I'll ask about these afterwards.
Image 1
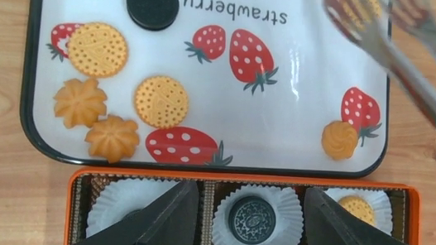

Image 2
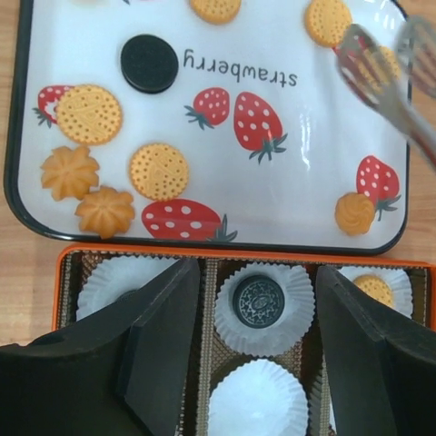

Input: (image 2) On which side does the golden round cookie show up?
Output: left
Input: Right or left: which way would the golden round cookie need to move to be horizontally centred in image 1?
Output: right
